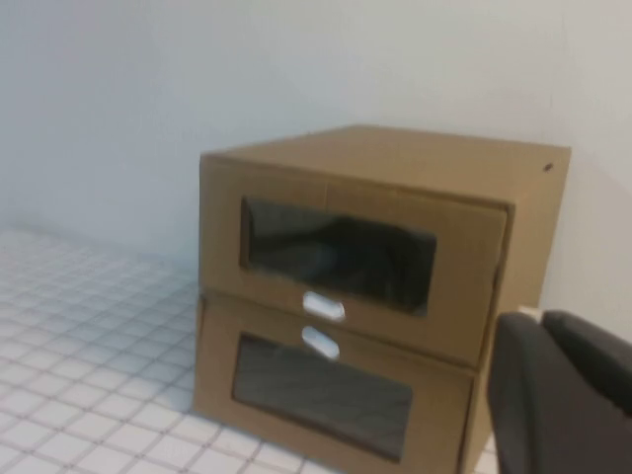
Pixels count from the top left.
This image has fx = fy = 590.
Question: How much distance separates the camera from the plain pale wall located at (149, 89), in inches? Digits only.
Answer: 40.0

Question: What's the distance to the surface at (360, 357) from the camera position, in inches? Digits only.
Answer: 20.4

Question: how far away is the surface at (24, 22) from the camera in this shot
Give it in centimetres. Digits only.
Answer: 110.3

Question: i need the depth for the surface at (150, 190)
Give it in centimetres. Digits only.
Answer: 108.2

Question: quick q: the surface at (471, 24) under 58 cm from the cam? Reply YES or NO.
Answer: NO

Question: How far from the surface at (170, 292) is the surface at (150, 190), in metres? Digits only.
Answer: 0.229

